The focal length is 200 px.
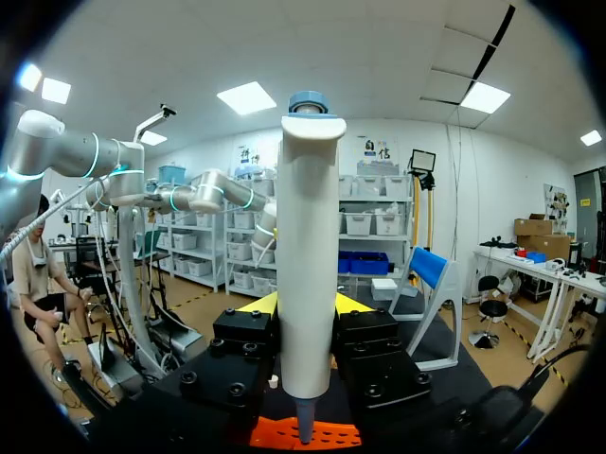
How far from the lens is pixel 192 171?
11.419ft

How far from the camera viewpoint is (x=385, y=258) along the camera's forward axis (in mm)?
2217

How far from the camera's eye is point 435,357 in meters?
0.342

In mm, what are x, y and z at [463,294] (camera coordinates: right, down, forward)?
(2331, 1101, 2150)

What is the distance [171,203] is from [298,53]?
1.724 m

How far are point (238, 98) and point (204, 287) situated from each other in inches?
109.92

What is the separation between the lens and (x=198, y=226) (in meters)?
2.702

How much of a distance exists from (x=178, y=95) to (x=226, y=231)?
2.025 m

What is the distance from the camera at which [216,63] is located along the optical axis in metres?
1.420

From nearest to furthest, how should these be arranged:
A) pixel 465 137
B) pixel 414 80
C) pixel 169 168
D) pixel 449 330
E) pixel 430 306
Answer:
pixel 430 306
pixel 449 330
pixel 414 80
pixel 465 137
pixel 169 168

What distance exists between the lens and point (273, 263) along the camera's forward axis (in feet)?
8.046

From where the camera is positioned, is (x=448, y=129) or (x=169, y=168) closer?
(x=448, y=129)

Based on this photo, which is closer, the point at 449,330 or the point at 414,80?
the point at 449,330

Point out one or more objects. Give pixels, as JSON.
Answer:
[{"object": "pipette", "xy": [308, 266]}]

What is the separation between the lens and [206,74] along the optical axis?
155.8 cm

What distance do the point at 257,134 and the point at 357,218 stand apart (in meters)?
2.251

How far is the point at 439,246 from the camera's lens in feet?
7.513

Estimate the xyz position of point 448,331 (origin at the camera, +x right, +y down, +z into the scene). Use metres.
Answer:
(0.452, 0.354, 0.446)
